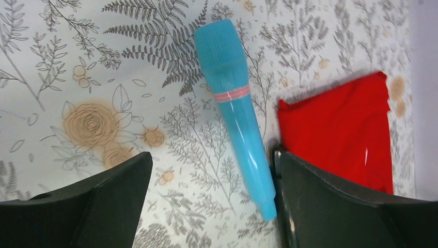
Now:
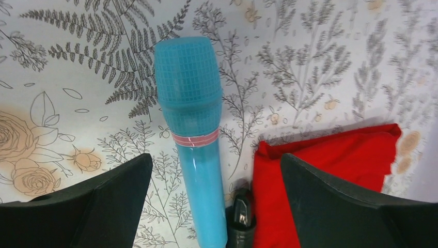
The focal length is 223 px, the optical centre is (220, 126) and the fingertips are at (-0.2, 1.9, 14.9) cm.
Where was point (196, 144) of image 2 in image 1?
[234, 97]
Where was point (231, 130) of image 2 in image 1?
[254, 95]
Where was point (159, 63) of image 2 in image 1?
[199, 40]
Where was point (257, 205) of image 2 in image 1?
[291, 153]
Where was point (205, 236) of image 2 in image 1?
[256, 187]
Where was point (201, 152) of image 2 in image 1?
[239, 103]
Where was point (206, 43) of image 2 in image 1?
[227, 20]
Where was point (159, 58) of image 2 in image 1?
[198, 36]
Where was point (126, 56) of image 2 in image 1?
[172, 49]
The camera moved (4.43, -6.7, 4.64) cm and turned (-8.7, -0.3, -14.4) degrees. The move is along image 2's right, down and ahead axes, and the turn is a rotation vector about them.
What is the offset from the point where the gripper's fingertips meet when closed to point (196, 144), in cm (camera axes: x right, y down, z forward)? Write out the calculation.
In image 1: (234, 97)
Lens distortion: small
Corrected for the turn = (234, 97) rotated by (8.7, 0.3, 14.4) degrees = (247, 67)
Shift in y = 67 - 144 = -77 px
Pixels from centre = 67 - 126 = -59 px
Depth = (focal length * move down - pixels from centre * move ahead) / shift = (223 * (-6.7) - (-59) * 4.64) / (-77) = (-1494.1 - (-273.76)) / (-77) = -1220.34 / (-77) = 15.8 cm
Right of the camera = (x - centre x) * depth / focal length = (196 - 220) * 15.8 / 223 = -1.7 cm
Down from the camera = (y - centre y) * depth / focal length = (144 - 126) * 15.8 / 223 = 1.3 cm
From the fingertips = (right, down, depth) - fingertips = (-1.7, 1.3, 15.8) - (-0.2, 1.9, 14.9) = (-1.5, -0.6, 0.9) cm
Between the fingers? maybe
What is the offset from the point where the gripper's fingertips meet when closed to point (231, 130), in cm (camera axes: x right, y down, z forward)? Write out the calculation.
In image 1: (254, 95)
Lens distortion: small
Corrected for the turn = (254, 95) rotated by (8.7, 0.3, 14.4) degrees = (267, 70)
Shift in y = 70 - 130 = -60 px
Pixels from centre = 70 - 126 = -56 px
Depth = (focal length * move down - pixels from centre * move ahead) / shift = (223 * (-6.7) - (-56) * 4.64) / (-60) = (-1494.1 - (-259.84)) / (-60) = -1234.26 / (-60) = 20.6 cm
Right of the camera = (x - centre x) * depth / focal length = (231 - 220) * 20.6 / 223 = 1.0 cm
Down from the camera = (y - centre y) * depth / focal length = (130 - 126) * 20.6 / 223 = 0.4 cm
From the fingertips = (right, down, depth) - fingertips = (1.0, 0.4, 20.6) - (-0.2, 1.9, 14.9) = (1.2, -1.5, 5.7) cm
Between the fingers? no
